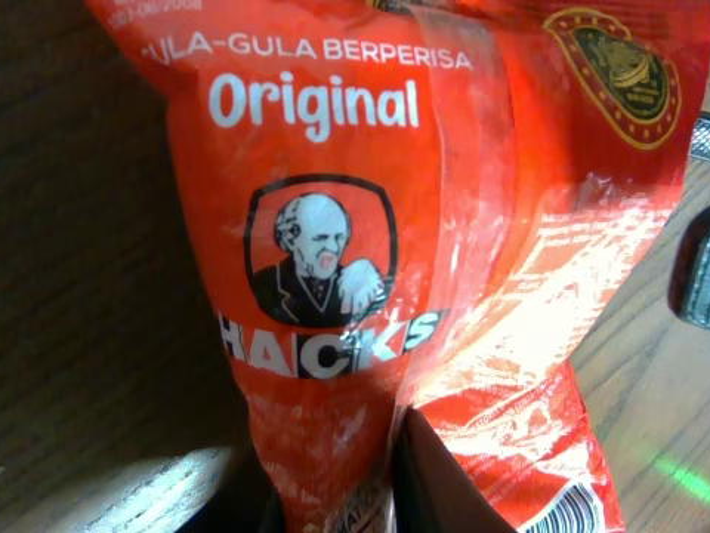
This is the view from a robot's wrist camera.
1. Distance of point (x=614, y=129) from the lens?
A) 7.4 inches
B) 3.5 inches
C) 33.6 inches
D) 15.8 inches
B
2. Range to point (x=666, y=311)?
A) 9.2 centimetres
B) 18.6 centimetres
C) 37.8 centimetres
B
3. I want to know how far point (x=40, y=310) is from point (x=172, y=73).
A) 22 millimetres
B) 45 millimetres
B
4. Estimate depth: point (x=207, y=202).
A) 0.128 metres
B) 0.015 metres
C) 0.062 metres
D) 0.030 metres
C
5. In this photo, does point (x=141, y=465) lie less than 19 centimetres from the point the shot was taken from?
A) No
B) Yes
B
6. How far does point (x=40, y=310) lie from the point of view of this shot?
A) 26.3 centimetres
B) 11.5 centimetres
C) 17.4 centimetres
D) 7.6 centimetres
D
